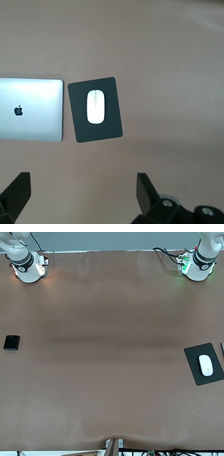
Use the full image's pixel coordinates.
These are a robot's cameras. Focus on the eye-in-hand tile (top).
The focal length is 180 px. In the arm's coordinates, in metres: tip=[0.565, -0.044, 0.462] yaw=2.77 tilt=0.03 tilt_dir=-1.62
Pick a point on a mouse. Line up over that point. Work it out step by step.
Mouse: pixel (95, 106)
Spot straight below the gripper: (93, 124)
Offset right in the image ≈ 0.011 m
Offset up in the image ≈ 0.058 m
Image right, in the arm's axes = (cos(yaw), sin(yaw)) = (cos(2.77), sin(2.77)) = (-0.932, 0.363)
Image up, in the arm's axes = (-sin(yaw), cos(yaw)) = (-0.363, -0.932)
Move = offset right * image right + offset up * image up = 0.011 * (-0.932, 0.363) + 0.058 * (-0.363, -0.932) = (-0.031, -0.050) m
New position = tip + move = (0.565, -0.044) + (-0.031, -0.050) = (0.534, -0.094) m
Length of the move = sqrt((-0.031)^2 + (-0.050)^2) = 0.059 m
Lined up before the move (within 0.02 m)? 0.059 >= 0.02, so no
